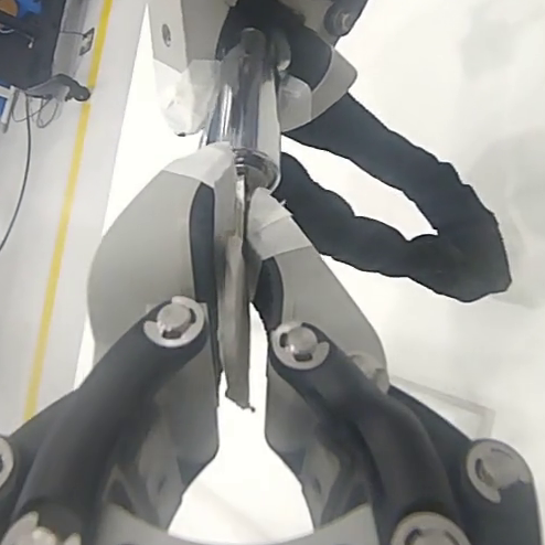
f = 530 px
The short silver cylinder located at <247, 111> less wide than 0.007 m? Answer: No.
